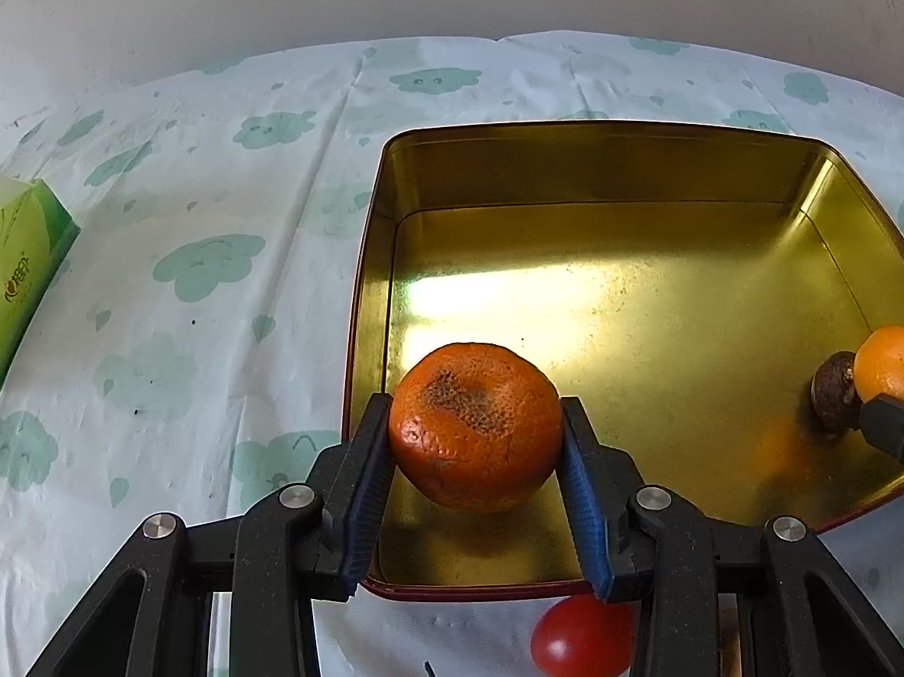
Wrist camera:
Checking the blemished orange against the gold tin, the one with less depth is the blemished orange.
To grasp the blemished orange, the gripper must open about 4cm.
